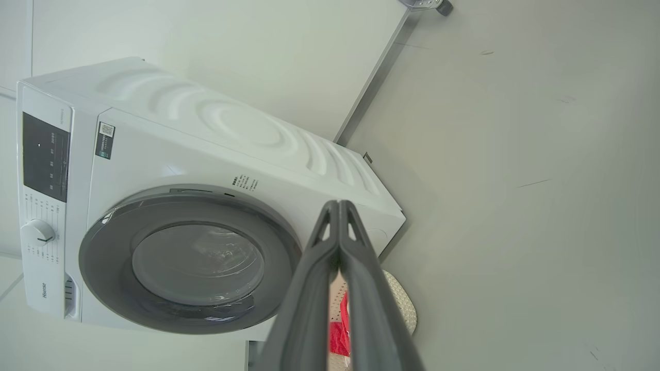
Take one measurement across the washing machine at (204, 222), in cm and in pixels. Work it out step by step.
Actual span ≈ 69.3 cm
Opposite edges: (195, 333), (216, 92)
Span in the image = sqrt((216 - 195)^2 + (333 - 92)^2) = 242 px
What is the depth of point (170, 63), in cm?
89.7
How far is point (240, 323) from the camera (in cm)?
70.5
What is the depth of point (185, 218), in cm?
50.4
